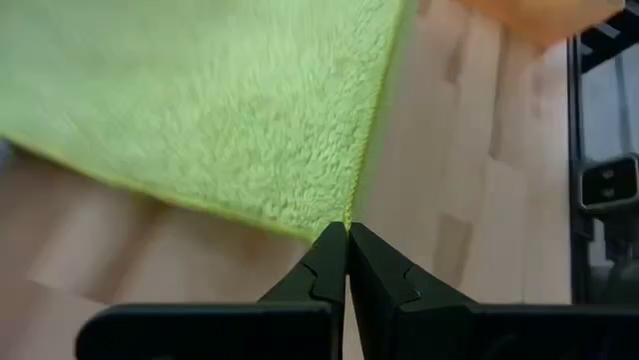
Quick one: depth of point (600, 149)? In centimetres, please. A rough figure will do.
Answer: Somewhere near 35 cm.
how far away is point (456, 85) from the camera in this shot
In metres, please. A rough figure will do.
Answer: The depth is 0.31 m.
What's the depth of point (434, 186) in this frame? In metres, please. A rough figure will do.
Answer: It's roughly 0.26 m from the lens.
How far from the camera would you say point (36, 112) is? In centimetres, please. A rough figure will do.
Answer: About 17 cm.
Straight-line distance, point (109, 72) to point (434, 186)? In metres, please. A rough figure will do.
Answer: About 0.24 m apart.
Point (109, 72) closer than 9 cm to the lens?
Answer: no
